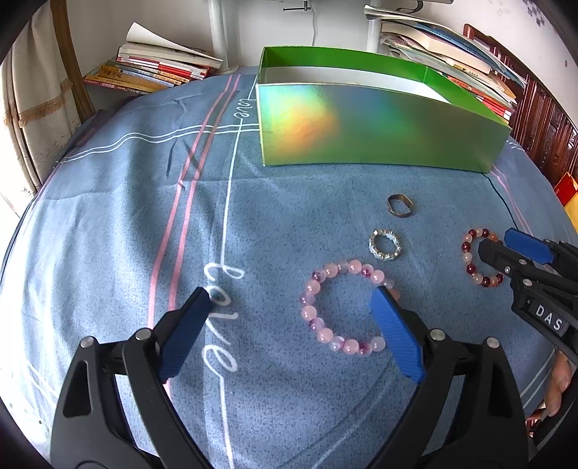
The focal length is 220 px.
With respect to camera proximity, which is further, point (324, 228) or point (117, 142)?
point (117, 142)

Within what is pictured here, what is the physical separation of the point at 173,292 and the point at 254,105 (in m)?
0.248

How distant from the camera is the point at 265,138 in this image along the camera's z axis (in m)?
0.157

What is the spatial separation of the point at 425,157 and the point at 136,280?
0.260 meters

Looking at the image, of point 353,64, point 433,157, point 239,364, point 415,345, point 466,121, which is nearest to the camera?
point 415,345

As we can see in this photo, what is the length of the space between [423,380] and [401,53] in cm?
55.8

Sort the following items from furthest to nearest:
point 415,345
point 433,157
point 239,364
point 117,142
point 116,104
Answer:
point 116,104 > point 117,142 > point 433,157 > point 239,364 > point 415,345

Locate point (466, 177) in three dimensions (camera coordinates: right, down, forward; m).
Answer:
(0.196, -0.057, 0.182)

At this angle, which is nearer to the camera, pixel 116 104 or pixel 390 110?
pixel 390 110

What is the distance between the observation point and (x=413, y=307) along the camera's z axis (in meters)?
0.112

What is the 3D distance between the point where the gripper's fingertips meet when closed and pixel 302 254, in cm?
2.1

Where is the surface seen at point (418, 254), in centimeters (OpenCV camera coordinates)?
(8.8, 1.7, 13.3)

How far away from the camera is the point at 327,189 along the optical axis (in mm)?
166

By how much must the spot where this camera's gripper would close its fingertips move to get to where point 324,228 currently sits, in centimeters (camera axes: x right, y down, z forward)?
(2.4, -3.5, 1.5)

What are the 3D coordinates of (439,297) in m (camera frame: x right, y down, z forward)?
(0.096, 0.044, 0.113)

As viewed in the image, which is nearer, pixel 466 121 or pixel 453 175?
pixel 466 121

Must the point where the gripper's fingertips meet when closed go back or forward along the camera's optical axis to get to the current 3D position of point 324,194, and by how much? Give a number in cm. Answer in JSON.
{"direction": "forward", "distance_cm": 3.3}

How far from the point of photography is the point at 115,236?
14.2 cm

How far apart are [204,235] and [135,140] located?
19.4 centimetres

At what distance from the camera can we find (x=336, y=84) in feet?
0.402

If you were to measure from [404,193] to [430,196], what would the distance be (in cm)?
2.7

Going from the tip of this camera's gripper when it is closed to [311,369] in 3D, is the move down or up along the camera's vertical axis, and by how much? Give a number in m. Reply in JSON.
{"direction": "down", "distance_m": 0.036}

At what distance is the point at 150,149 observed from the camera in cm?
21.1

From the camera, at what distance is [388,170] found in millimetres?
181

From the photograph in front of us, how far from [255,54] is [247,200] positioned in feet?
1.615

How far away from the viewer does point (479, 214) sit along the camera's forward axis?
15.3 centimetres

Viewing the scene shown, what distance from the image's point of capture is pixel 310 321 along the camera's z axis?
11.1 cm
